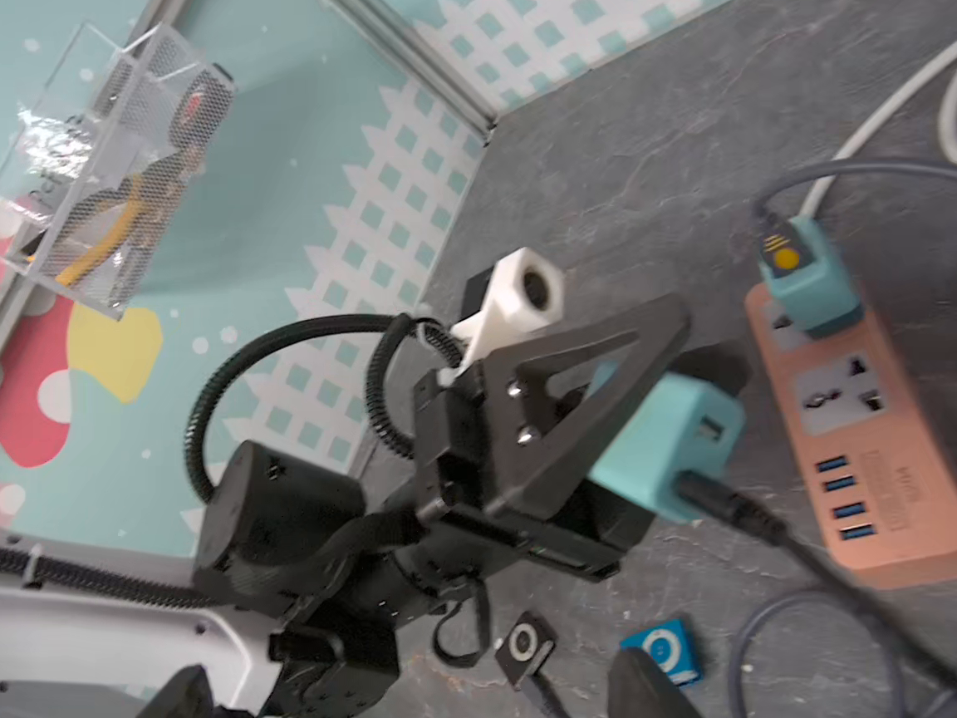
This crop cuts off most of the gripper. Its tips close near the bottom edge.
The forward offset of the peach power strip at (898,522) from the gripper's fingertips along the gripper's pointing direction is 12.5 cm.
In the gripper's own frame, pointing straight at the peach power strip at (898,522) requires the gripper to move down.
